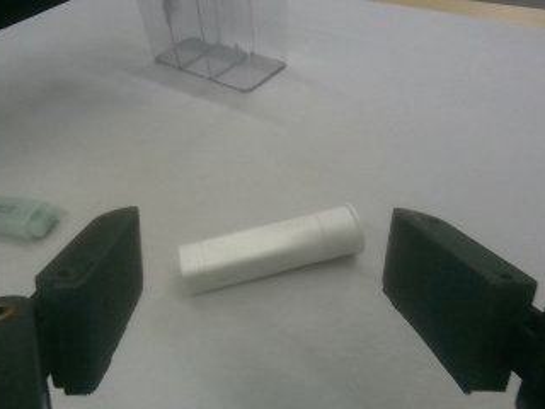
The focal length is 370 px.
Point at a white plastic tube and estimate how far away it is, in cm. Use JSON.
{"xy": [225, 259], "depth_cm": 17.6}
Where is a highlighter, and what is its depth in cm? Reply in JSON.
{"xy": [16, 217], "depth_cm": 22.3}
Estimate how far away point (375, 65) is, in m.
0.316
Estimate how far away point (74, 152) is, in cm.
28.4
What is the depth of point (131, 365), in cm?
16.8
